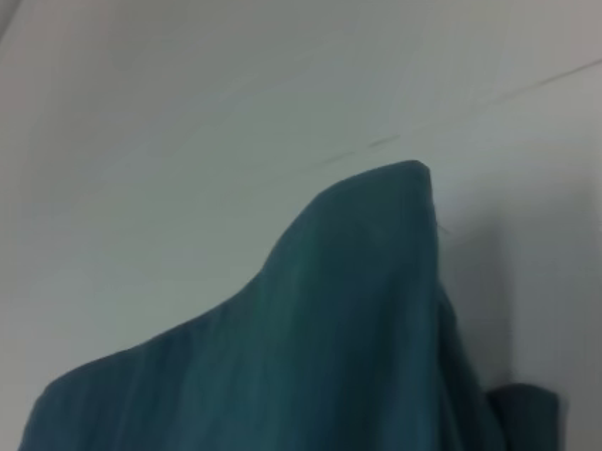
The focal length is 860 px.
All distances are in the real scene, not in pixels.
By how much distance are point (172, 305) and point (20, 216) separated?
0.268 m

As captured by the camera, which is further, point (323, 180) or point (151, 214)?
point (151, 214)

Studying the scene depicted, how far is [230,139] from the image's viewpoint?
0.498 m

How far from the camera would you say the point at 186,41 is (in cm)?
62.5

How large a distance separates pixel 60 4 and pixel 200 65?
0.390m

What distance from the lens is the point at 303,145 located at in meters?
0.443

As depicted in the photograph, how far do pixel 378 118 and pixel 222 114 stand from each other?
139mm

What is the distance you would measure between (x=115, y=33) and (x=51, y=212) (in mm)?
199

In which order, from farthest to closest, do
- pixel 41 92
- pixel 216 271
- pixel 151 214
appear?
pixel 41 92 > pixel 151 214 > pixel 216 271

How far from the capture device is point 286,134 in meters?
0.460

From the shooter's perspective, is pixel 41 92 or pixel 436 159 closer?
pixel 436 159

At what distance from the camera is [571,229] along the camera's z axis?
29.8 centimetres

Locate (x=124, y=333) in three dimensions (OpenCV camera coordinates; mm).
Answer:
(-94, 58, 454)

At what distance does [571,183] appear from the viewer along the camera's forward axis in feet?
1.020

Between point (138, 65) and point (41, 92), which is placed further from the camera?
point (41, 92)

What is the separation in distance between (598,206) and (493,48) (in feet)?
0.377

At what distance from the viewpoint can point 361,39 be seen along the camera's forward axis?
0.466 m

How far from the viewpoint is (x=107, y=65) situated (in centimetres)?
70.9

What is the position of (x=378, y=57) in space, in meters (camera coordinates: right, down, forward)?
(0.039, -0.085, 0.444)

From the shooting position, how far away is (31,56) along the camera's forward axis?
87.2 cm

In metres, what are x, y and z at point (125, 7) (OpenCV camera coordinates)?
(-0.153, -0.190, 0.760)

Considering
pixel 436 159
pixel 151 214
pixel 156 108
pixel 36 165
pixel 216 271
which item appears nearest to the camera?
pixel 436 159

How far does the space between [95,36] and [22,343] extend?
13.53 inches
